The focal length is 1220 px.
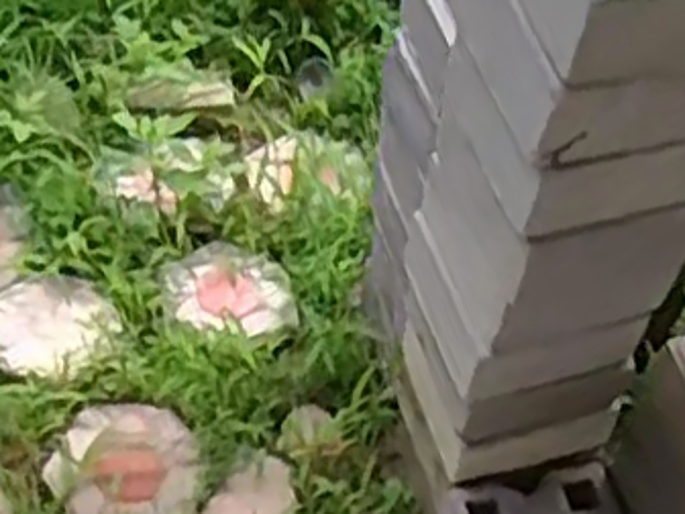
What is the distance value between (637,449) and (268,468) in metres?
0.486

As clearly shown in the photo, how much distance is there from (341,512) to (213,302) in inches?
14.27

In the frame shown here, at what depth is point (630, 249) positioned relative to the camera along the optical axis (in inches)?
45.29

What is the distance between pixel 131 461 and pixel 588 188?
0.789 meters

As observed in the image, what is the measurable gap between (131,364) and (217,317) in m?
0.136

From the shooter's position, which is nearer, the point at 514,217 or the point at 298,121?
the point at 514,217

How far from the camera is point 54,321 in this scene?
1708mm

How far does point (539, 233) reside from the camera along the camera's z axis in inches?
42.59

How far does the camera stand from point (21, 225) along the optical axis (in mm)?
1785

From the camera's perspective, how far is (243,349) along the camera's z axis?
1.687 meters

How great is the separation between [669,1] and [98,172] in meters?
1.091

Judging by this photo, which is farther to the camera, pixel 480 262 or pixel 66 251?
pixel 66 251

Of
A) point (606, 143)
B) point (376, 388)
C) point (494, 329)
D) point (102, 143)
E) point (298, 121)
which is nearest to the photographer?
point (606, 143)

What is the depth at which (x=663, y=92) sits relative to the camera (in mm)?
976

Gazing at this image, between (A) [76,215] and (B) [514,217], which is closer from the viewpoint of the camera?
(B) [514,217]

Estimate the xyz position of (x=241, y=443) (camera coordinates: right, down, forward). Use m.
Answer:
(-0.132, 0.245, 1.618)

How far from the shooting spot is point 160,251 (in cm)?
178.0

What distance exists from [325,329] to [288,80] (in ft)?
1.679

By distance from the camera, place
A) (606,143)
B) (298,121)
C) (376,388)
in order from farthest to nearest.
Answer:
(298,121)
(376,388)
(606,143)

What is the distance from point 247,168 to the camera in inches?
73.26

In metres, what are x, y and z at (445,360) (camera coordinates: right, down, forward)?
(0.110, 0.110, 1.315)

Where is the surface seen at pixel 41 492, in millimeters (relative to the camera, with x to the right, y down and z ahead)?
(-380, 297, 1564)

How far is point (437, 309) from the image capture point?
1327mm
